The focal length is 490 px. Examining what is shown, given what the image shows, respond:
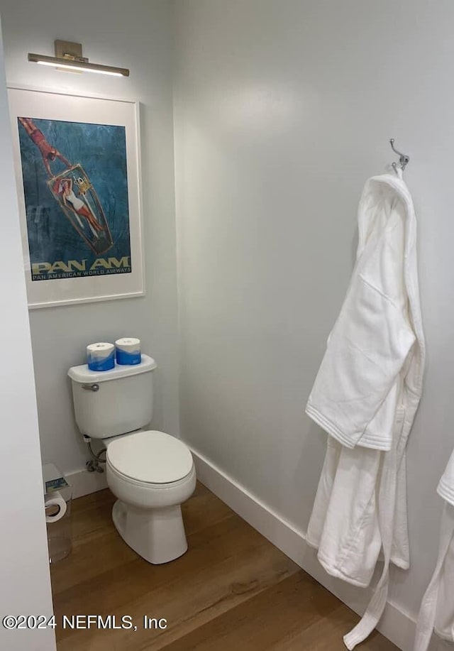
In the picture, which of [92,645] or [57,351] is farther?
[57,351]

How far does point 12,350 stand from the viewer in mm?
1290

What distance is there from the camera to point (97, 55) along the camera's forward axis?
2.21m

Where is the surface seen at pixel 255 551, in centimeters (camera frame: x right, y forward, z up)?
(13, 221, -101)

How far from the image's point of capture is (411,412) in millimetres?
1544

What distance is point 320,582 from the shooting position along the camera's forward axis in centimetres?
201

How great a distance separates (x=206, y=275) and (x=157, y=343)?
0.51m

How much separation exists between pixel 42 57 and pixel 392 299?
65.4 inches

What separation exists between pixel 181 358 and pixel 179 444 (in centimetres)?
65

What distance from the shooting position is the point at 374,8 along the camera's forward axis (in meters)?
1.47

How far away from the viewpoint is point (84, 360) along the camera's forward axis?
246 centimetres

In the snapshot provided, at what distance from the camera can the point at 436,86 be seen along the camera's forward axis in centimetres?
135

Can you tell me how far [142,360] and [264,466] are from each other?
2.62 ft

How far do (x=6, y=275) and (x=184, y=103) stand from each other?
60.9 inches

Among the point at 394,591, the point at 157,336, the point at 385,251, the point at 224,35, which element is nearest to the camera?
the point at 385,251

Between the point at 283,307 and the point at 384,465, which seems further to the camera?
the point at 283,307

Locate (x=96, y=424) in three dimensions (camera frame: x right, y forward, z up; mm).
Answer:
(-623, 2355, -475)

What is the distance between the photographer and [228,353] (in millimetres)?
2379

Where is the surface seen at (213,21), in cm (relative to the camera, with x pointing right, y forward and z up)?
(-6, 213, 131)

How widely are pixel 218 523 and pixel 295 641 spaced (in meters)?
0.71

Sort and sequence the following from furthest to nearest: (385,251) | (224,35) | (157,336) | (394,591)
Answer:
(157,336), (224,35), (394,591), (385,251)

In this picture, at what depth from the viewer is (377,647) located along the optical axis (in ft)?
5.69

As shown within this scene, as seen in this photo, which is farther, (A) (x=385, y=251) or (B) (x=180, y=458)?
(B) (x=180, y=458)
